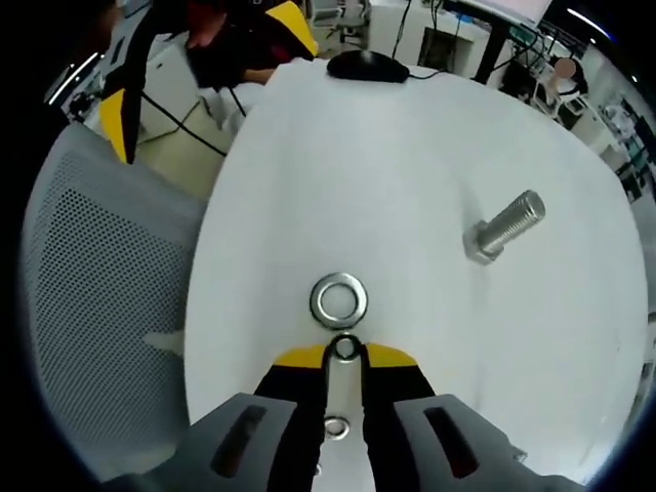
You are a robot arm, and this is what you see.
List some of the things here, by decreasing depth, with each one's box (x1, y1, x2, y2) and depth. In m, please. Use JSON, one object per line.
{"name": "silver metal washer", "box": [310, 273, 368, 330], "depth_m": 0.137}
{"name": "silver metal bolt", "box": [463, 191, 545, 264], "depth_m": 0.124}
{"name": "silver metal washer", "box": [330, 333, 361, 364], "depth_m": 0.124}
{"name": "silver metal washer", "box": [324, 415, 351, 441], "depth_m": 0.105}

